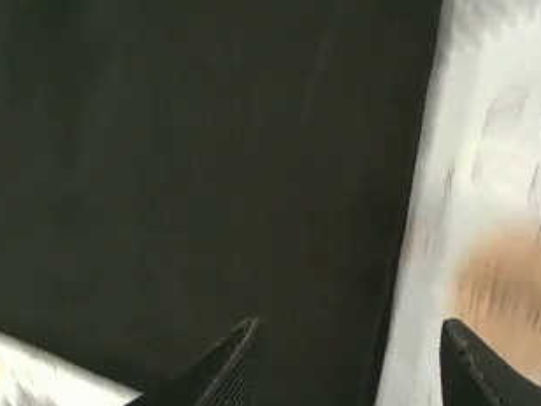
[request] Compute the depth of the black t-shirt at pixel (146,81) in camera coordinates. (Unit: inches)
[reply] 9.6
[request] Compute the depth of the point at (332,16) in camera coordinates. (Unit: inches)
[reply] 8.0
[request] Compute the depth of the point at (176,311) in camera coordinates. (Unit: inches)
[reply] 10.1
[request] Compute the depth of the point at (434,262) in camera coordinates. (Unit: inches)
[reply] 7.9
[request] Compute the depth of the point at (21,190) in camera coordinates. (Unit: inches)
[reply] 11.2
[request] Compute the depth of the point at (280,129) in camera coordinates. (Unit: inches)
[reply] 8.7
